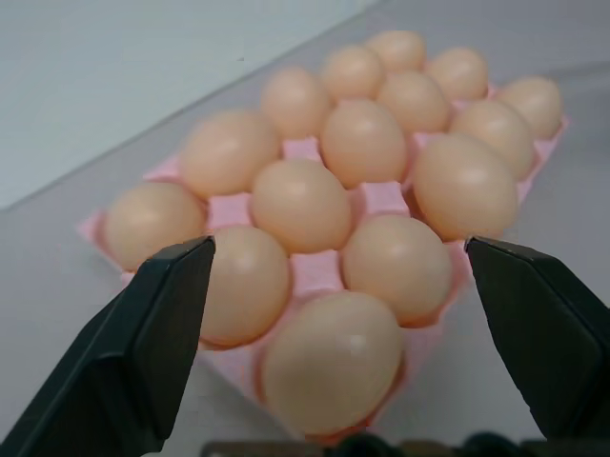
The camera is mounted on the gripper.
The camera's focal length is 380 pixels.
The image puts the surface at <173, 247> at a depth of 8.9 cm.
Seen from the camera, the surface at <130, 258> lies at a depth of 13.2 cm.
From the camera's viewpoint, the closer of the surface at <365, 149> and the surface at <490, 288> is the surface at <490, 288>.
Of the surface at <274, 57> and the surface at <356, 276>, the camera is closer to the surface at <356, 276>.
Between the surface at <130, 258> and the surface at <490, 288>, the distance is 11.4 cm.
